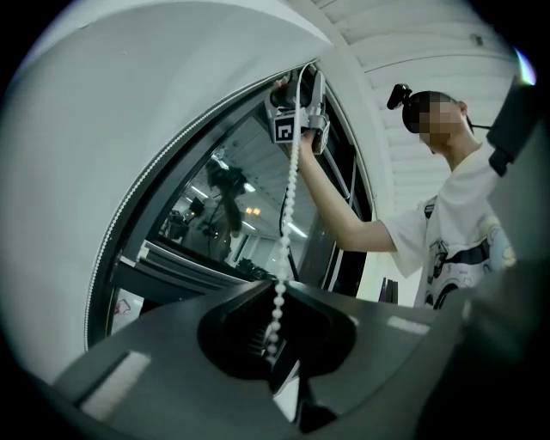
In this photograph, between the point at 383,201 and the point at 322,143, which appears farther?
the point at 383,201

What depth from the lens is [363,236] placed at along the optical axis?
28.6 centimetres

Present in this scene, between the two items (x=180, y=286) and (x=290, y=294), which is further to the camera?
(x=180, y=286)

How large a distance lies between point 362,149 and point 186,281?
152.2 cm

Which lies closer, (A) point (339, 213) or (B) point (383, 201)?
(A) point (339, 213)

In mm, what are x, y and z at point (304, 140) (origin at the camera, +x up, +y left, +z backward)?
(175, -71, -255)

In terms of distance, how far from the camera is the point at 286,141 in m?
0.226

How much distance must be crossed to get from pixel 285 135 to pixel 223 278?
1.112ft

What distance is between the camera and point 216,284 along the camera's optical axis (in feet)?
0.875

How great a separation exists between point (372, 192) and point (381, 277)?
1.873 m

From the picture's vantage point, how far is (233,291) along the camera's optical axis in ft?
0.243

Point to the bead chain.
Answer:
[282,258]

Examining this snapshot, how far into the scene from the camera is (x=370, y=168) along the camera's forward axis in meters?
1.146

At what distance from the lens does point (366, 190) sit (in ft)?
4.294

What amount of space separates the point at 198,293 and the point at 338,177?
31.59 inches

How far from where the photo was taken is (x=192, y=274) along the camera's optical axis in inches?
9.22

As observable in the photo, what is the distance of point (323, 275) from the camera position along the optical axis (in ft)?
2.084

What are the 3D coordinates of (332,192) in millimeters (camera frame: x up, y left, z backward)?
(65, -143, -292)
